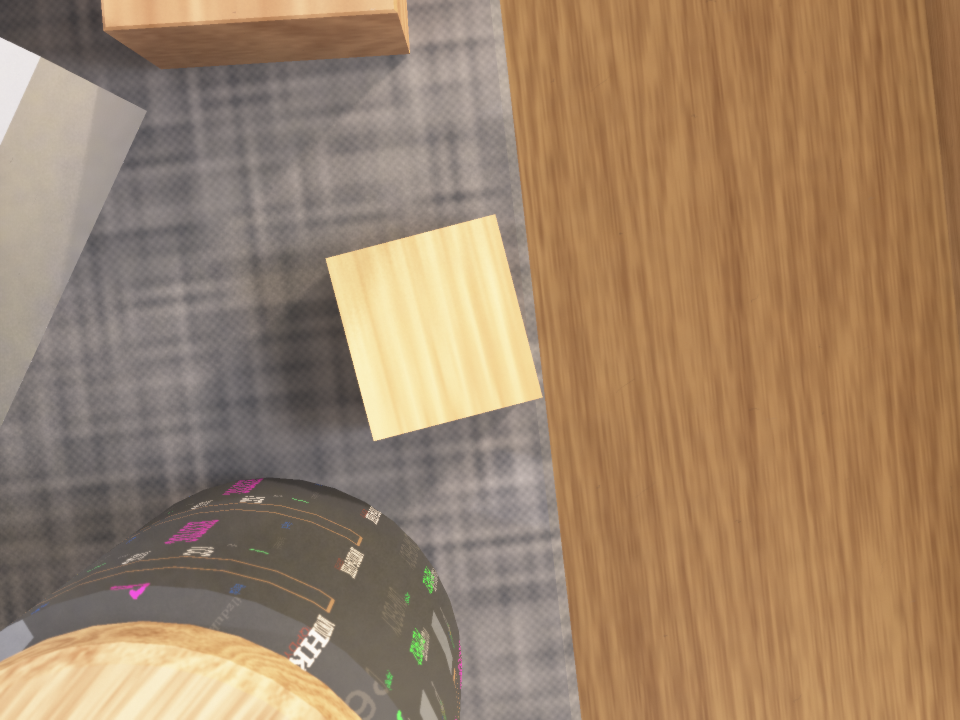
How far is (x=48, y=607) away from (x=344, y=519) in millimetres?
86

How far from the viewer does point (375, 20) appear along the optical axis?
0.873 feet

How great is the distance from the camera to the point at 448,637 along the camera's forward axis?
27.9 cm

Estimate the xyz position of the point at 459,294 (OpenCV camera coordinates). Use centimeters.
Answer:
(-0.4, -1.2, 28.1)

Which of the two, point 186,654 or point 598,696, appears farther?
point 598,696

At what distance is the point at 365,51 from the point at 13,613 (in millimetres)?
131

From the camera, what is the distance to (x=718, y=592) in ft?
4.063

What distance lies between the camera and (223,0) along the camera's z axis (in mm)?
259

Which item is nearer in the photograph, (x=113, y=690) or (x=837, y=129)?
(x=113, y=690)

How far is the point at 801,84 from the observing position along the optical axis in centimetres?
121.9

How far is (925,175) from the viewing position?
48.12 inches

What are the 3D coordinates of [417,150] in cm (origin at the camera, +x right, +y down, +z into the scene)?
(-1.2, -4.1, 30.9)

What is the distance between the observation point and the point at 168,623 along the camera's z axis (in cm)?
19.1

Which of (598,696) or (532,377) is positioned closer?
(532,377)

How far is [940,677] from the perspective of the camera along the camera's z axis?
1.242 m

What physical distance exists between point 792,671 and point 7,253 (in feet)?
3.493

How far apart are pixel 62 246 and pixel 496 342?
8.4 cm
